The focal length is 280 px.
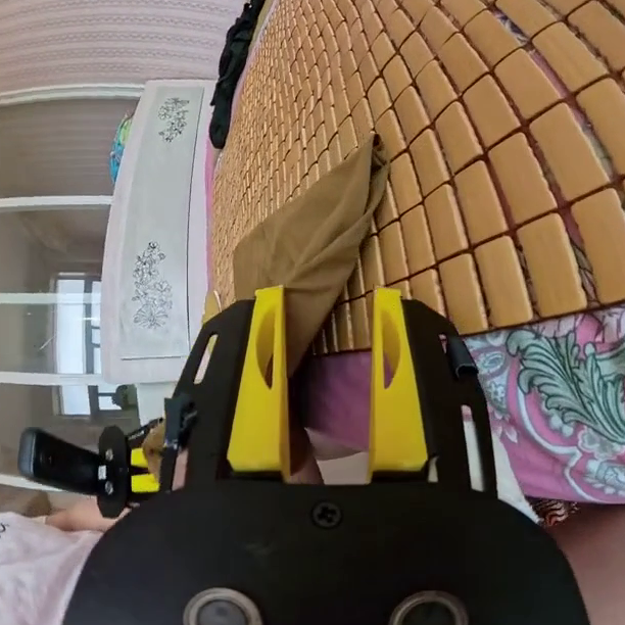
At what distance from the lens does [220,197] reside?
117.6 cm

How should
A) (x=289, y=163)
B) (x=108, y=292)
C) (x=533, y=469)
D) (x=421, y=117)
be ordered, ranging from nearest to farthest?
(x=533, y=469) < (x=421, y=117) < (x=289, y=163) < (x=108, y=292)

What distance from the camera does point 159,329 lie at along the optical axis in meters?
1.420

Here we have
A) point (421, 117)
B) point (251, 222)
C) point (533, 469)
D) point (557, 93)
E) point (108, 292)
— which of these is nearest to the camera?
point (557, 93)

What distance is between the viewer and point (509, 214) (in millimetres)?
120

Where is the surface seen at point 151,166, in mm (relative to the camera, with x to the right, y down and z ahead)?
(-1022, -880, 1489)

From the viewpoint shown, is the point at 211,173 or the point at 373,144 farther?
the point at 211,173

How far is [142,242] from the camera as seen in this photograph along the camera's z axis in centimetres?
143.2

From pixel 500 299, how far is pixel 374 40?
10.84 inches

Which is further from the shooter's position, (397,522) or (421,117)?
(421,117)

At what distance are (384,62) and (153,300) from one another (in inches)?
61.00

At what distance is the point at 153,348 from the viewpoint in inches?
54.98

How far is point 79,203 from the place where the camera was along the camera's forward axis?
1.421 metres

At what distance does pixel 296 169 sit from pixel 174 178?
1540 millimetres

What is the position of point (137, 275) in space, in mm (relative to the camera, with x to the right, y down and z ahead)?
(-964, -188, 1404)

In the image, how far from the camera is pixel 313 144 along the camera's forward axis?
0.341m

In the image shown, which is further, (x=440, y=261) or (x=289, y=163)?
(x=289, y=163)

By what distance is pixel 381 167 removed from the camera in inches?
8.45

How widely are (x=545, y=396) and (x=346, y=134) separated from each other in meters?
0.287

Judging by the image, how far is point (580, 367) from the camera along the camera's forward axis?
9.5cm

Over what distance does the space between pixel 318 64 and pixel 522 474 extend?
1.716 feet

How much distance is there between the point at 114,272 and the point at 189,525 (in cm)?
170.5

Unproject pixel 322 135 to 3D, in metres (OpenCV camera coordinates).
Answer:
(0.009, -0.220, 0.314)
